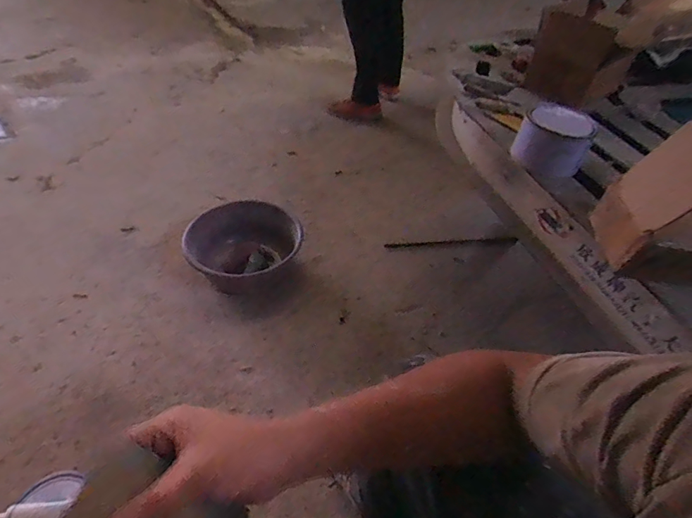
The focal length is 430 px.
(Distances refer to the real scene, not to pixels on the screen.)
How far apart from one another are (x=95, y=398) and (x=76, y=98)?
1855 millimetres

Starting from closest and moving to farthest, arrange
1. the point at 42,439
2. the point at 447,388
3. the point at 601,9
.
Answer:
the point at 447,388 < the point at 42,439 < the point at 601,9

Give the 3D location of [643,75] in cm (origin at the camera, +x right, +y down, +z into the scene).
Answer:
(82.4, -50.9, 119.1)

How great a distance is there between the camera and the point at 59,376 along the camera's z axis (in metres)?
1.080

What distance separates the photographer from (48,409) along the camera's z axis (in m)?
1.025

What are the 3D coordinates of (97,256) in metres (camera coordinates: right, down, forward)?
(-0.816, -0.008, 1.411)

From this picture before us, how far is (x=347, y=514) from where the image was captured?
88.2cm

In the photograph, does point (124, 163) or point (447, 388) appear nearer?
point (447, 388)

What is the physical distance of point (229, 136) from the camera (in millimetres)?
1946

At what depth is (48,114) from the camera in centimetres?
205.6

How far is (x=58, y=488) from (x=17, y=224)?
41.82 inches

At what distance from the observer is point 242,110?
211.0 cm

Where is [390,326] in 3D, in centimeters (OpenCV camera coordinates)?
(13.2, 20.0, 126.2)

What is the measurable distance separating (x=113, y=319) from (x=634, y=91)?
1680 mm

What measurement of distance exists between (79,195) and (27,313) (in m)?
0.553

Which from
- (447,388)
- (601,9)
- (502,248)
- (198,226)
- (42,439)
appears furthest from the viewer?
(502,248)

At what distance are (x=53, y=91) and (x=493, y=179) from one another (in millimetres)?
2326

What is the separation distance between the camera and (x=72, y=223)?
1.496m

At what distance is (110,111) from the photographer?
221.7cm

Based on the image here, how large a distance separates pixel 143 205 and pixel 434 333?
45.17 inches

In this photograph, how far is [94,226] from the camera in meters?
1.500

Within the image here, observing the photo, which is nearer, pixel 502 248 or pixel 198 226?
pixel 198 226
